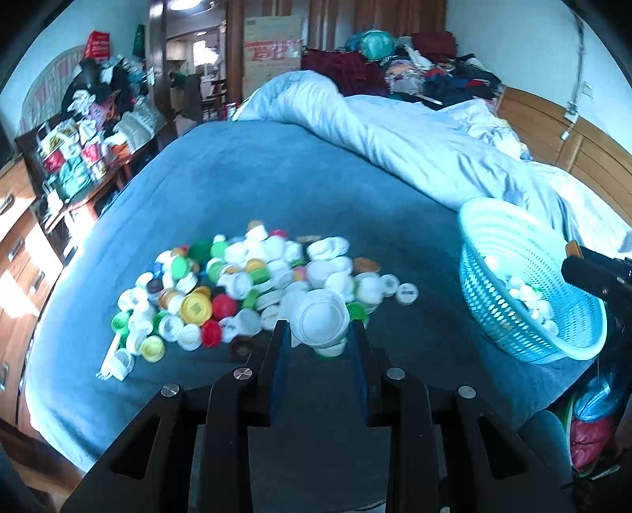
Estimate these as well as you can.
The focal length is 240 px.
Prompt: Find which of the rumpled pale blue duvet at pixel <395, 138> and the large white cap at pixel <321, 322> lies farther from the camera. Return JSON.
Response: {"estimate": "rumpled pale blue duvet"}

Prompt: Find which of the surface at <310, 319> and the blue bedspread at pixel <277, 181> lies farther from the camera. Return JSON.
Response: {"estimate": "blue bedspread at pixel <277, 181>"}

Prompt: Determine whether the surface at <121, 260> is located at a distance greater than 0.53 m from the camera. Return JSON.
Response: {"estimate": false}

